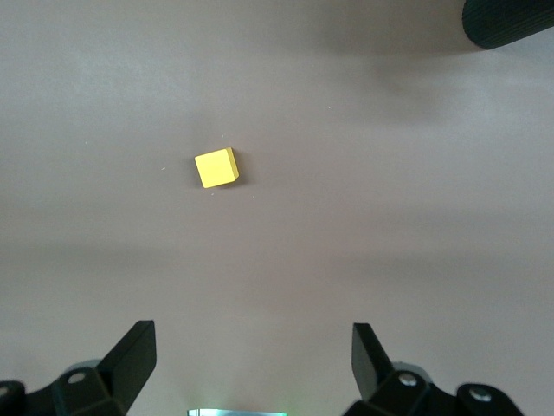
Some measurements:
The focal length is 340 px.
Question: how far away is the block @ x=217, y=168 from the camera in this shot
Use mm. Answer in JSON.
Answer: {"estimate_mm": 496}

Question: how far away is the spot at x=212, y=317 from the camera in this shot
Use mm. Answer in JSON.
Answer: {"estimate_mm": 604}

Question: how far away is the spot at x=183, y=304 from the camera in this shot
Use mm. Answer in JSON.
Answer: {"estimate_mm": 600}

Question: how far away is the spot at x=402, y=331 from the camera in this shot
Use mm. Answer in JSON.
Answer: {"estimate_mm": 600}

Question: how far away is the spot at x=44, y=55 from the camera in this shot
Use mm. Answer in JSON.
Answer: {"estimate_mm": 510}

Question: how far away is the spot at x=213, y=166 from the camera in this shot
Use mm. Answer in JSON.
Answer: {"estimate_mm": 495}

